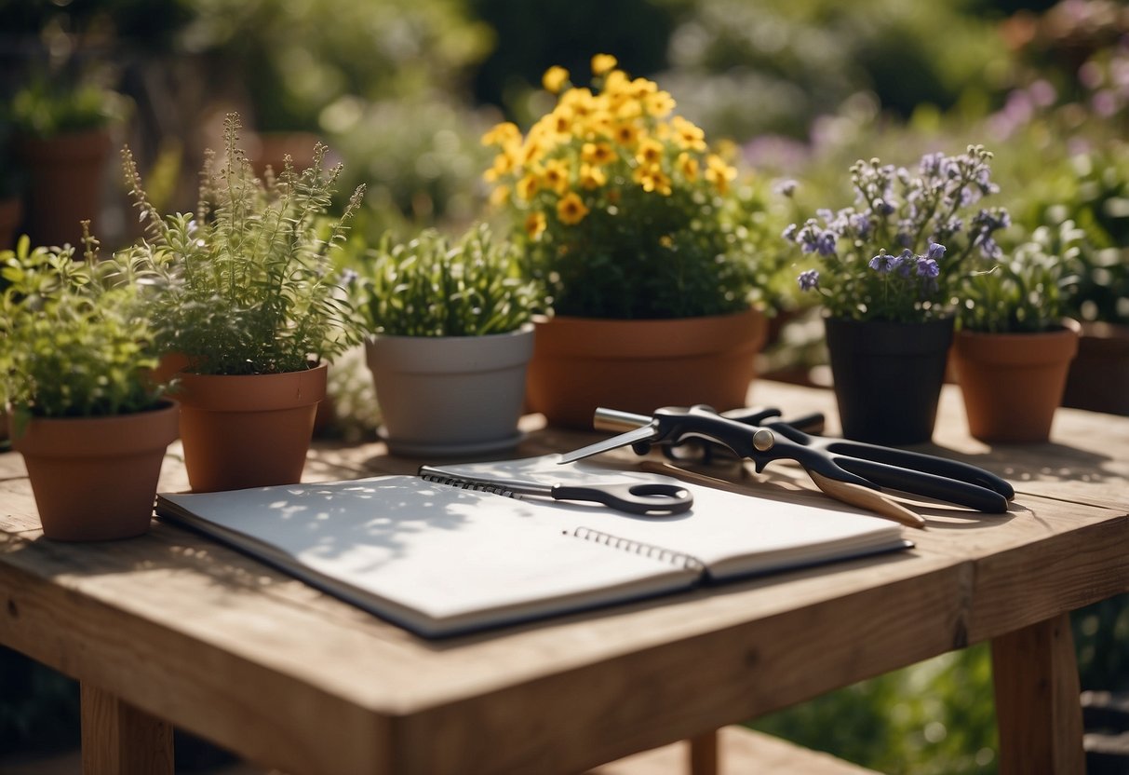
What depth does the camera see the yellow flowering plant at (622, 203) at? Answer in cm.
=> 142.8
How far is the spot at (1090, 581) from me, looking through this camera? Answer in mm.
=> 1167
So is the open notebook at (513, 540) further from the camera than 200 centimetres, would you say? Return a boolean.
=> false
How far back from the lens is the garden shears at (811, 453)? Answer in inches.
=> 47.3
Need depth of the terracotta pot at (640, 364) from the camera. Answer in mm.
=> 1395
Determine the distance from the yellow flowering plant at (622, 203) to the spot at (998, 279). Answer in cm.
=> 27.9
